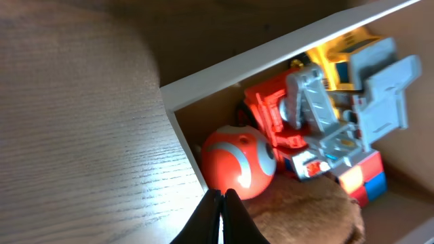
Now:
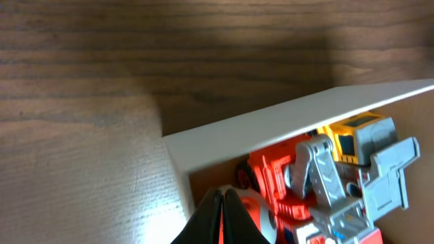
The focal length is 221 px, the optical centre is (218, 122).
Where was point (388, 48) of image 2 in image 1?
out of view
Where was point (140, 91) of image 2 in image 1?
out of view
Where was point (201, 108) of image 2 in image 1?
[217, 13]
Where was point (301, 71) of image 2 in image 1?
out of view
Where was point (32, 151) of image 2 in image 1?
[53, 36]
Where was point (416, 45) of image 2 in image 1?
out of view
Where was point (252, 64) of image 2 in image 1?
out of view
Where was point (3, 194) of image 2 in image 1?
[29, 75]
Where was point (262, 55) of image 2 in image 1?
out of view
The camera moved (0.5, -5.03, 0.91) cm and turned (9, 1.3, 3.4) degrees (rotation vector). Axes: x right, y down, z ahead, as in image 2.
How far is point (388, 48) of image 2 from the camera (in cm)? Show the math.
Match in image 1: out of view, so can't triangulate
Depth by eye: about 25.4 cm
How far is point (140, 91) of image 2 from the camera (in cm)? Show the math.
Match in image 1: out of view, so can't triangulate
Depth by eye: about 17.3 cm
